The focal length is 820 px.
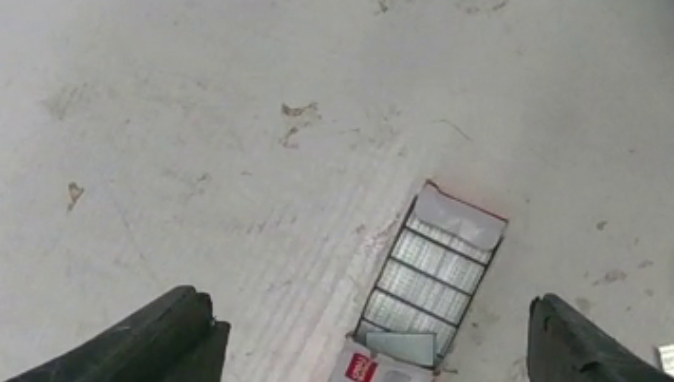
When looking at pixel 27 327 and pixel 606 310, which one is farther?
pixel 27 327

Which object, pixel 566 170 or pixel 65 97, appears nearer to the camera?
pixel 566 170

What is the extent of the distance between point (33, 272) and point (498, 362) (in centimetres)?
19.0

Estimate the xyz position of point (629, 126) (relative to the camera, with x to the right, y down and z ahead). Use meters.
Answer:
(0.116, -0.025, 0.318)

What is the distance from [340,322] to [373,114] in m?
0.083

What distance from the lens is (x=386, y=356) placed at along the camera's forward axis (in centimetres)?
30.0

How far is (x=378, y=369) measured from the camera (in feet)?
0.984

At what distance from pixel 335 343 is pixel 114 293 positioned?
91 millimetres

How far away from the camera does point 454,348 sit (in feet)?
1.040

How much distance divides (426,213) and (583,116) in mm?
76

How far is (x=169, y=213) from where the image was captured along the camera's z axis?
337mm

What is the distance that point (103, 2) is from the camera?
351mm

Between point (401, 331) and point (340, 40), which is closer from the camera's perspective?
point (401, 331)

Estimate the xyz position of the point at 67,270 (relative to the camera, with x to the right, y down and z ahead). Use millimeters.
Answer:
(-108, 33, 340)

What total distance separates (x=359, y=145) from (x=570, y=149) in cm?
8.4

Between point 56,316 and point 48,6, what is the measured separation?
12.8 cm

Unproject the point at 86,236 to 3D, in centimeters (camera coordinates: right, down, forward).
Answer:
(-10.1, 1.9, 34.0)

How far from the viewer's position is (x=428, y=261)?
0.315 m

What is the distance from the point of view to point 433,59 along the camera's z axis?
331 mm

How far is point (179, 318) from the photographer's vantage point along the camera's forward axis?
12.6 centimetres

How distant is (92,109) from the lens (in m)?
0.346
